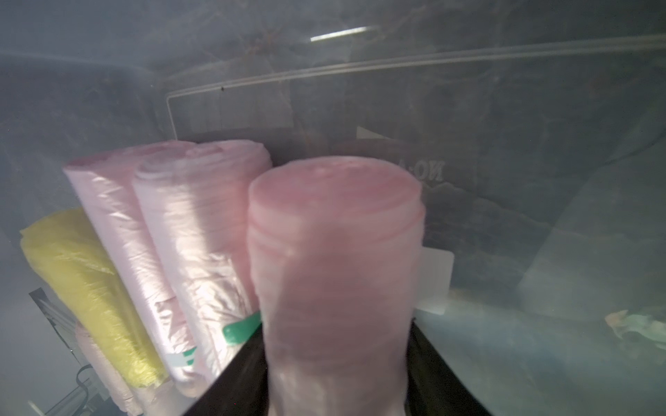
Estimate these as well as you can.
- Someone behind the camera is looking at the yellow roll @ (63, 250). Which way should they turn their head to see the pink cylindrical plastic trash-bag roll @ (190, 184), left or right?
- Right
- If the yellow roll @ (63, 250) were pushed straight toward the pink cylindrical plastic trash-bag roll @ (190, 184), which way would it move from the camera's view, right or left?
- Right
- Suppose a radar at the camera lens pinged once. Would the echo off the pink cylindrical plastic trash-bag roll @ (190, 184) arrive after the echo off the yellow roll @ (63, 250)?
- No
